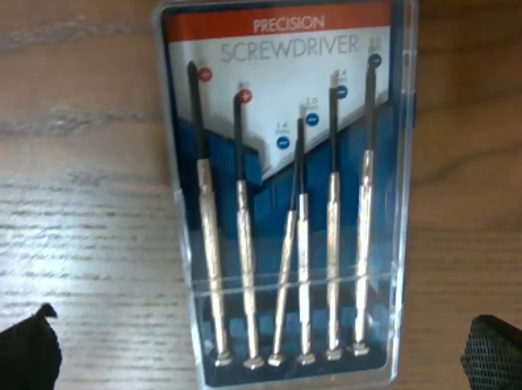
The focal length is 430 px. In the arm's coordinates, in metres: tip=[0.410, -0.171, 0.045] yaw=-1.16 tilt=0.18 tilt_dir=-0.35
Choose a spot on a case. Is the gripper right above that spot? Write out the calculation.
Case: at (289, 63)
Going straight down, the gripper lands at: (241, 265)
Gap right in the image ≈ 0.015 m
Gap up in the image ≈ 0.061 m
Image right, in the arm's axes = (cos(yaw), sin(yaw)) = (cos(-1.16), sin(-1.16)) = (0.399, -0.917)
Image up, in the arm's axes = (-sin(yaw), cos(yaw)) = (0.917, 0.399)
Move = gap right × image right + gap up × image up = 0.015 × (0.399, -0.917) + 0.061 × (0.917, 0.399) = (0.062, 0.011) m
New position = tip + move = (0.410, -0.171) + (0.062, 0.011) = (0.472, -0.160) m
Length of the move = √(0.062² + 0.011²) = 0.063 m
Lined up (within 0.02 m)? 0.063 ≥ 0.02, so no
